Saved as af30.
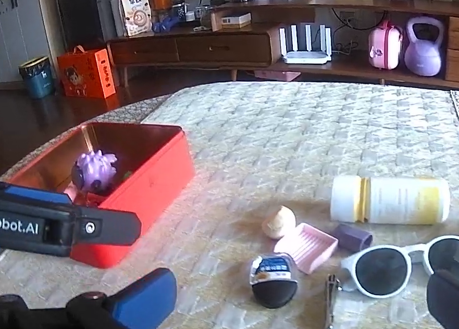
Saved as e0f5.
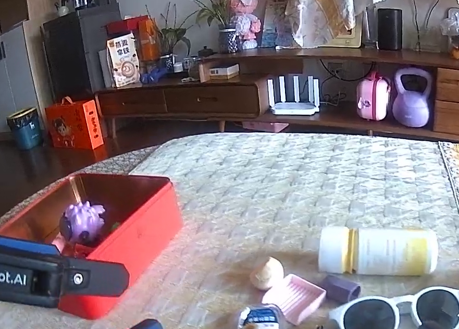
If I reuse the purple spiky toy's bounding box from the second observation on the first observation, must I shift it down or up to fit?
up
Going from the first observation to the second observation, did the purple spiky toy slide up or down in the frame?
down
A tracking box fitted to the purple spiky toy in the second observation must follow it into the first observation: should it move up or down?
up
